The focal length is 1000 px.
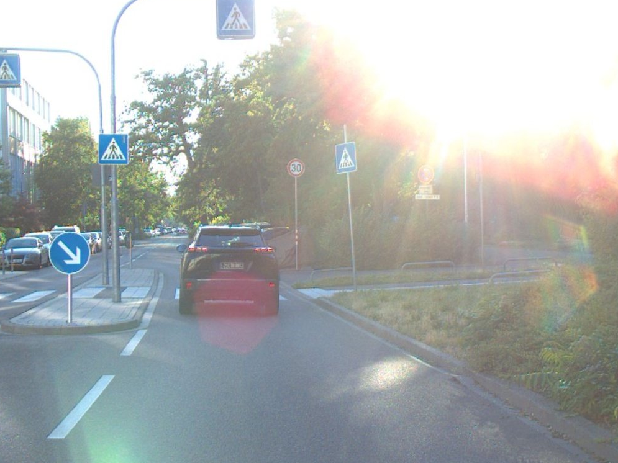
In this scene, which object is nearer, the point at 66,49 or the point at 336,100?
the point at 66,49

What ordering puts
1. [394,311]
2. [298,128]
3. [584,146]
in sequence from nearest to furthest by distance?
[394,311] → [298,128] → [584,146]

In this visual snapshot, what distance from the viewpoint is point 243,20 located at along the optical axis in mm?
20546

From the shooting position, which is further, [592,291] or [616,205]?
[616,205]

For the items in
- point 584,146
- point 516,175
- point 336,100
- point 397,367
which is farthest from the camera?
point 516,175

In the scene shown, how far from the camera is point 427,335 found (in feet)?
41.7

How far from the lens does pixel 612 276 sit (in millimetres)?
11970

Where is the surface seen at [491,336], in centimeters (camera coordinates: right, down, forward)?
(192, 105, 1055)

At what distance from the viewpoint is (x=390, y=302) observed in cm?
1778

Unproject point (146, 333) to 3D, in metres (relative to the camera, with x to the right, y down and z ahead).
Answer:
(-2.21, 1.33, 13.70)

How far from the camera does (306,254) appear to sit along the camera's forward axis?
35082 mm

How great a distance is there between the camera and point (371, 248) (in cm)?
3422

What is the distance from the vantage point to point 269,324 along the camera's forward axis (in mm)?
15576

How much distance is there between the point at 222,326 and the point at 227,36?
301 inches

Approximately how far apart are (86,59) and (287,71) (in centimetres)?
1046

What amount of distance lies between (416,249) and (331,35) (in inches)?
353

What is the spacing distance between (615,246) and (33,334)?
8300 millimetres

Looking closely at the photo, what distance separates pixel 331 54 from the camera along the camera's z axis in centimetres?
3623

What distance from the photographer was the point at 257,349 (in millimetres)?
11889

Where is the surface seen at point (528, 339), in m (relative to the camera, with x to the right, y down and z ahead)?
(2.05, 0.97, 9.39)

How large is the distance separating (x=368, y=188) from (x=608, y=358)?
1384 inches

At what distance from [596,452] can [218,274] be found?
1079 centimetres

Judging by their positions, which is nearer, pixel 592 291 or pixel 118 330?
pixel 592 291
